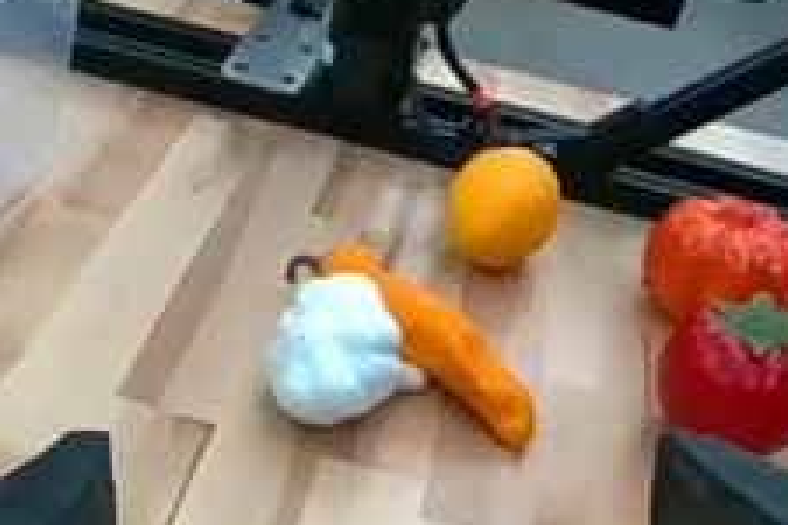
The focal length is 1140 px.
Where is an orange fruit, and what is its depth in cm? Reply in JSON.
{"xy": [506, 197], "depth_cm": 57.4}
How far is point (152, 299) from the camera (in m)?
0.523
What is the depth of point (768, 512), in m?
0.086
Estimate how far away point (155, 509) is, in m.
0.414
